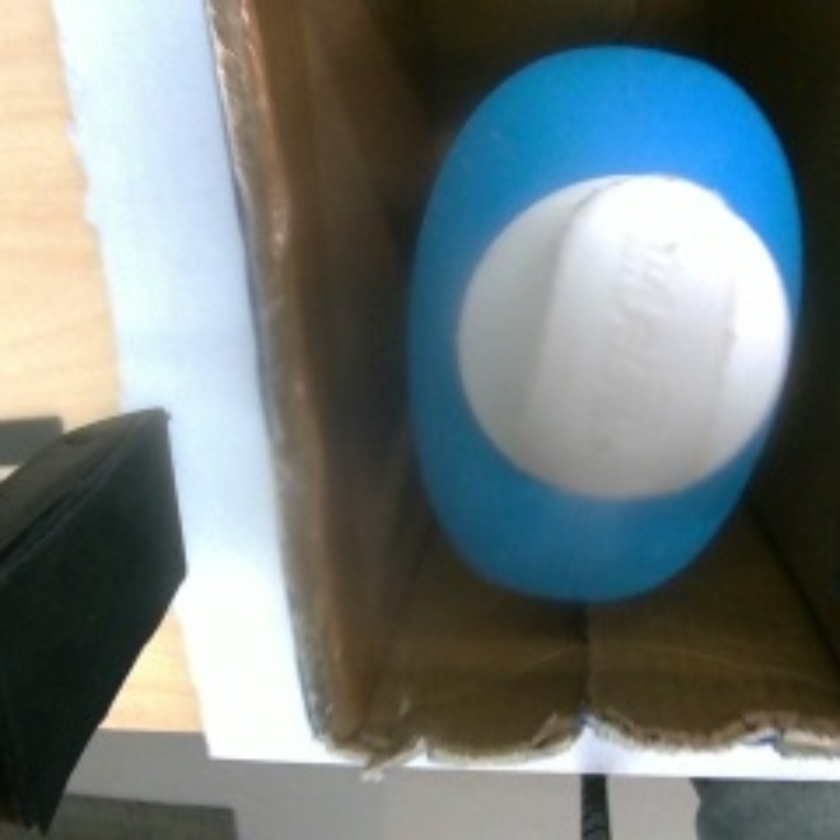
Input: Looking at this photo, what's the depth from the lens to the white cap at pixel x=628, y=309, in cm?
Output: 6.9 centimeters
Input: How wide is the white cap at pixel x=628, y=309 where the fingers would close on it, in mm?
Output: 32 millimeters
